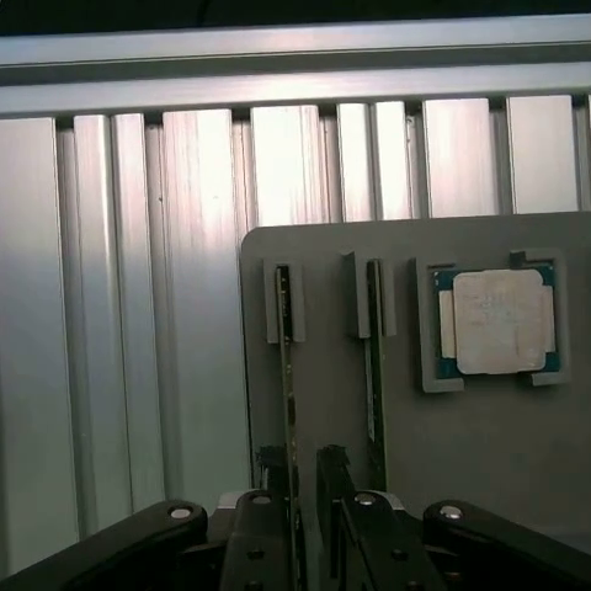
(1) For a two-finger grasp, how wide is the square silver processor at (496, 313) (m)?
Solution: 0.048 m
